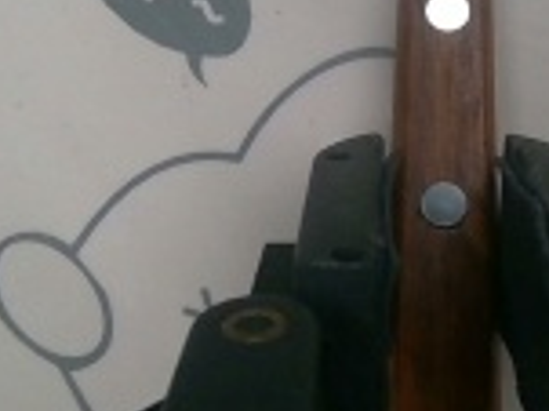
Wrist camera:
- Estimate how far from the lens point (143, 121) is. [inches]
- Point (143, 121) appears at a camera distance of 4.7 inches.
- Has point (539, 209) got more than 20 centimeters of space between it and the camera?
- No.
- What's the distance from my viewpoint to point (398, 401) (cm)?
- The estimated depth of point (398, 401) from the camera is 8.7 centimeters.
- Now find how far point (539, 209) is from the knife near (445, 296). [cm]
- The Euclidean distance from the knife near (445, 296) to point (539, 209) measures 1.5 centimeters.
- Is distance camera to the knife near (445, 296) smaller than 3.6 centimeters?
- No.
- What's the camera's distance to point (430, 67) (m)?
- Along the camera's viewing axis, point (430, 67) is 0.095 meters out.
